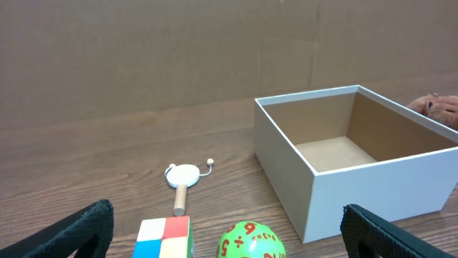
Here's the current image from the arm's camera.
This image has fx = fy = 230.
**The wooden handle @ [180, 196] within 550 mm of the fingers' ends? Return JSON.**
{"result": true}

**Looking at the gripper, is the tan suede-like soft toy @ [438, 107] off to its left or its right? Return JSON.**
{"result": "right"}

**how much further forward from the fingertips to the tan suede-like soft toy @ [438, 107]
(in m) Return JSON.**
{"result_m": 0.240}

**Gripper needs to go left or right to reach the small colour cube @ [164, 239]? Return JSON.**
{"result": "left"}

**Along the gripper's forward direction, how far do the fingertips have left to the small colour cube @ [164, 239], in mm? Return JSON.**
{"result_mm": 83}

